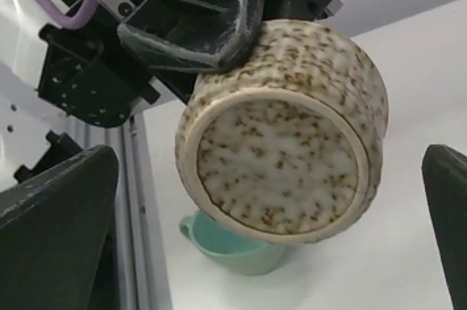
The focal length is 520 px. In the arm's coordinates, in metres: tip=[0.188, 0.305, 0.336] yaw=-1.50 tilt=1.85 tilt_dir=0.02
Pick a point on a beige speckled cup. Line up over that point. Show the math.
Beige speckled cup: pixel (278, 142)
Going straight down, the gripper lands at: (283, 212)
Error right in the picture: about 0.002 m
Error up in the picture: about 0.006 m
Picture right, in the arm's axes = (cos(yaw), sin(yaw)) = (cos(-1.50), sin(-1.50)) = (0.071, -0.997)
Picture up, in the arm's axes = (-sin(yaw), cos(yaw)) = (0.997, 0.071)
Move = error right * picture right + error up * picture up = 0.002 * (0.071, -0.997) + 0.006 * (0.997, 0.071) = (0.006, -0.002) m
New position = tip + move = (0.188, 0.305) + (0.006, -0.002) = (0.194, 0.303) m
Length of the move = sqrt(0.006^2 + (-0.002)^2) = 0.006 m
Already lined up (within 0.02 m)? 0.006 < 0.02, so yes
